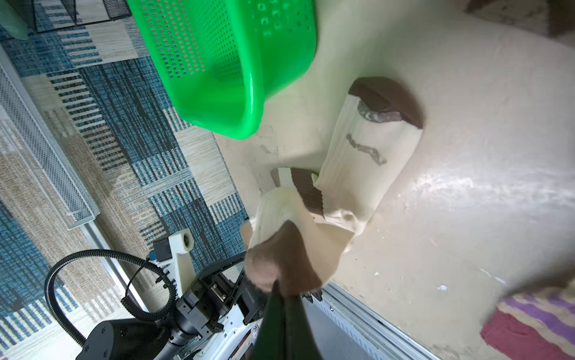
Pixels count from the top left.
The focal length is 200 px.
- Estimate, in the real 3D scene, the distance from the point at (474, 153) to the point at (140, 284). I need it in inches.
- 32.4 in
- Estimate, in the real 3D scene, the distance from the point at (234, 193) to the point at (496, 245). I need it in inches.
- 27.9 in
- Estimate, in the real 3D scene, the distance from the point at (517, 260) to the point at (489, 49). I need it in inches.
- 5.1 in
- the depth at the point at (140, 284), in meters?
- 0.629 m
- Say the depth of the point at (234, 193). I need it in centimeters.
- 76.5 cm
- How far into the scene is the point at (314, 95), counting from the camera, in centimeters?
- 22.4 cm
